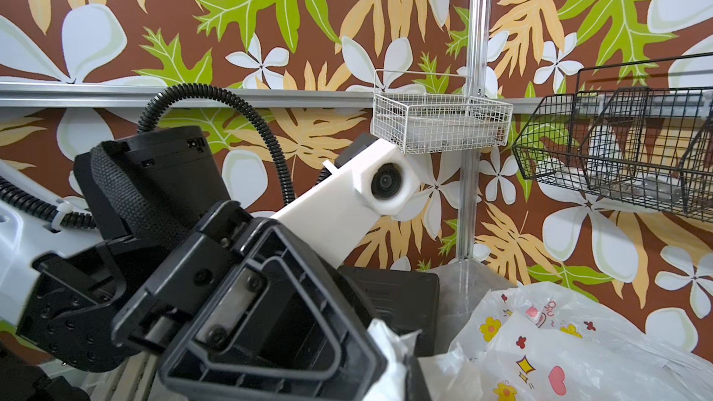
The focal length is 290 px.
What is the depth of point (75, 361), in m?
0.18
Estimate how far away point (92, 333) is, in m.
0.18
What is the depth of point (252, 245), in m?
0.13
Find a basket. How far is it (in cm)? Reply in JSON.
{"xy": [423, 122], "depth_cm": 54.7}
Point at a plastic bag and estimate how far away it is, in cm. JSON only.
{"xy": [595, 397], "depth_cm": 33.3}
